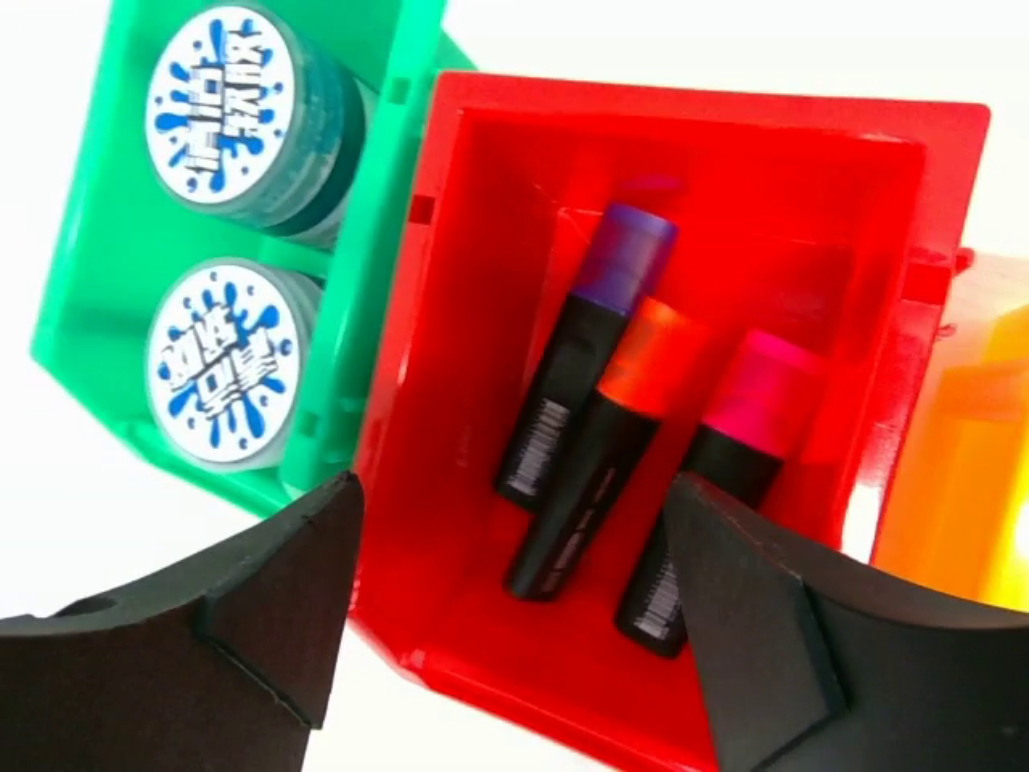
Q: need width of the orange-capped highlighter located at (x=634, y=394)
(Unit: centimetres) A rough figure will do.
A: 2 cm
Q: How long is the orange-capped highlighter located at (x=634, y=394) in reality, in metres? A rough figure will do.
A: 0.10 m
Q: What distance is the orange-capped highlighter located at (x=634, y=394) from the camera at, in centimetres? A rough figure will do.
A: 19 cm
